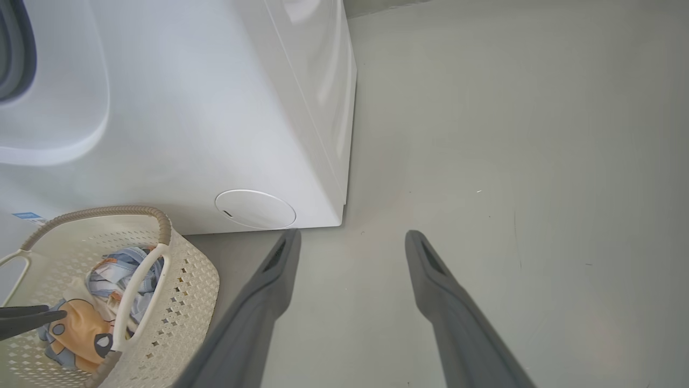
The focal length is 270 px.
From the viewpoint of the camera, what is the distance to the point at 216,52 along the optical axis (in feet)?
0.578

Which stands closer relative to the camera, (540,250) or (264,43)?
(264,43)

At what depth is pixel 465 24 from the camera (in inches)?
24.54

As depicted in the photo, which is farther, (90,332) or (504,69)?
(504,69)

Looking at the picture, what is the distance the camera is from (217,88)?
7.85 inches

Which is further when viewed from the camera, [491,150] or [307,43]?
[491,150]

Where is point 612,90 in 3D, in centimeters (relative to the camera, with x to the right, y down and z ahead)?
(44.1, -16.8, 40.7)

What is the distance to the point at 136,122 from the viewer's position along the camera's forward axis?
0.230 m

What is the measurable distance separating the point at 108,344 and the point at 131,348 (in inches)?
5.55

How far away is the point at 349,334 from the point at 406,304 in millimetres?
76

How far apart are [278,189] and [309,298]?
5.98 inches

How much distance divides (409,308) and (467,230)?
0.414ft

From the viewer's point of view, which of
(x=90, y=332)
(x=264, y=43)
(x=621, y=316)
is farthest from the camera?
(x=90, y=332)

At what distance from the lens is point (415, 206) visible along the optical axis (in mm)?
385

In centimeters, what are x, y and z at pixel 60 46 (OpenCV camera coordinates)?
(-21.0, -10.9, 18.1)

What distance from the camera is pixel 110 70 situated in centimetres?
19.0

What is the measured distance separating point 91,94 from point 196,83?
4.01 inches

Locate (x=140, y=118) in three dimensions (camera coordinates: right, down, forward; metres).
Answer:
(-0.178, -0.065, 0.226)

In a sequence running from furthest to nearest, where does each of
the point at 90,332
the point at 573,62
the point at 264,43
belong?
the point at 573,62, the point at 90,332, the point at 264,43

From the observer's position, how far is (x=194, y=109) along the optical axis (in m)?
0.216

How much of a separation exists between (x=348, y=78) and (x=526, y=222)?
1.220 feet

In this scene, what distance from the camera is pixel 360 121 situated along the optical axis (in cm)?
51.9

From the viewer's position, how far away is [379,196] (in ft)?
1.346
